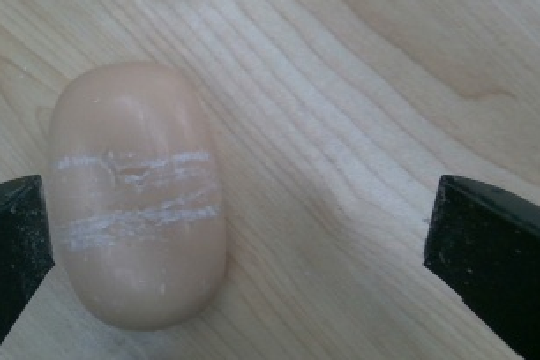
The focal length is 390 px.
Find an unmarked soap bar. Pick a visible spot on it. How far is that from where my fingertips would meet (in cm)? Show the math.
Where the fingertips would meet: pixel (246, 198), depth ≈ 11.2 cm
Unmarked soap bar: pixel (135, 195), depth ≈ 12.0 cm
Forward = object depth - fingertip depth = 12.0 - 11.2 = 0.8 cm
Right of the fingertips ≈ -3.4 cm
Down from the fingertips ≈ -0.1 cm
Total distance = √(forward² + right² + down²) = √(0.8² + (-3.4)² + (-0.1)²) = 3.5 cm
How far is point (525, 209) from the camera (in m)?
0.071
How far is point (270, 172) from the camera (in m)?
0.144
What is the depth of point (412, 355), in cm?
13.9
